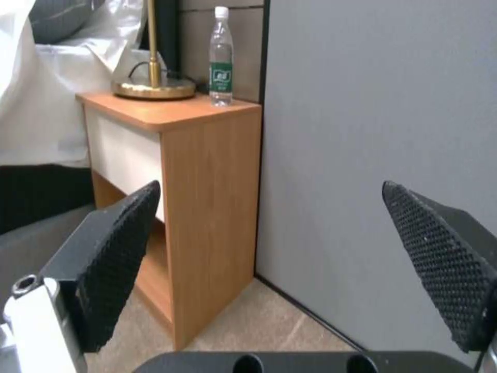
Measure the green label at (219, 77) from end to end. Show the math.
Actual size ≈ 5.5 cm
Opposite edges: (209, 77), (232, 77)
Size in pixels = 232 - 209 = 23 px
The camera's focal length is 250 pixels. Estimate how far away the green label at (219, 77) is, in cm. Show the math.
Depth = focal length · actual size / size in pixels = 250 · 5.5 / 23 = 59.8 cm
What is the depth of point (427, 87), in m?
0.44
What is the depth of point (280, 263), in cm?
76.0
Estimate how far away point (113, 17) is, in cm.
72.3
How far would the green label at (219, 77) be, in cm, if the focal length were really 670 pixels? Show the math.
Depth = focal length · actual size / size in pixels = 670 · 5.5 / 23 = 160.2 cm
